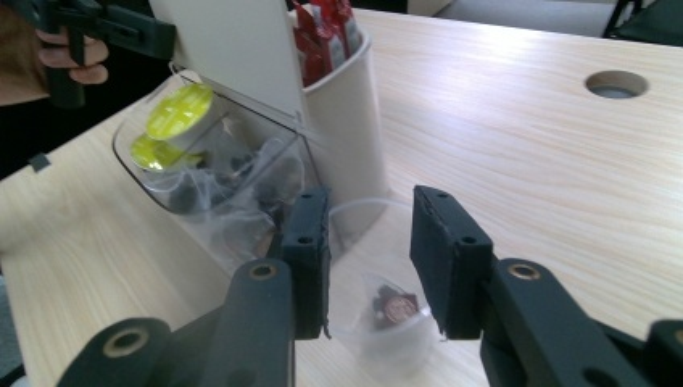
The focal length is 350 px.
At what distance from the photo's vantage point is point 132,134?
258mm

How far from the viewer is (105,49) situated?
28.9 centimetres

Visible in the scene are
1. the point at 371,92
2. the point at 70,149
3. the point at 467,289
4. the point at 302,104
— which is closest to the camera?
the point at 467,289

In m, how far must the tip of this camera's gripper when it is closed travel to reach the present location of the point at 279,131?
0.11

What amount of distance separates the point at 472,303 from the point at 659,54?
428mm

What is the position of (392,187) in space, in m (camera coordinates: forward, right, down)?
(0.304, 0.044, -0.005)

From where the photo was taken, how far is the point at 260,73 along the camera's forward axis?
18.1 centimetres

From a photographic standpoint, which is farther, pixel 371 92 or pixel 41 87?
pixel 41 87

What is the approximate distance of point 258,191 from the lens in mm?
191

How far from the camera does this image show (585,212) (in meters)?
0.25

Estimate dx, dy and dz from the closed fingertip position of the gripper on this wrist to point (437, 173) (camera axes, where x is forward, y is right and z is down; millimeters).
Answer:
(192, 75, -24)

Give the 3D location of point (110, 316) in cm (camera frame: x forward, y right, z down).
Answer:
(27.7, -18.4, 9.9)

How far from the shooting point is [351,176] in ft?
0.76

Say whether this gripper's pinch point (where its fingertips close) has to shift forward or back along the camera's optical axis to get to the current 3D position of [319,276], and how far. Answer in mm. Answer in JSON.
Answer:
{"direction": "back", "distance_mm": 36}

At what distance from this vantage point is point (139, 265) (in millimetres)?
307

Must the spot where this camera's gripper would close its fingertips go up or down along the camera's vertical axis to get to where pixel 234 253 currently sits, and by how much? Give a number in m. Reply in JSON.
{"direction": "down", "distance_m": 0.029}

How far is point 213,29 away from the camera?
19.2 cm

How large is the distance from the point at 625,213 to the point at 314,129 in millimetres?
224

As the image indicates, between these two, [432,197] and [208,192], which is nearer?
[432,197]

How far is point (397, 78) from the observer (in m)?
0.42

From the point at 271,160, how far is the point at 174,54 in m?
0.14

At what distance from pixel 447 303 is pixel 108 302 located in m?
0.31

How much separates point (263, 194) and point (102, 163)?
1.181 ft

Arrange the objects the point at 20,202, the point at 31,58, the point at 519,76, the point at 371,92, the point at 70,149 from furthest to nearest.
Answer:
1. the point at 70,149
2. the point at 20,202
3. the point at 519,76
4. the point at 31,58
5. the point at 371,92

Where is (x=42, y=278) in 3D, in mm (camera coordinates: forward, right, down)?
(323, -278, 79)

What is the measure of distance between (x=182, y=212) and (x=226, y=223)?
1.40 inches

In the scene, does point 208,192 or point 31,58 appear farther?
point 31,58
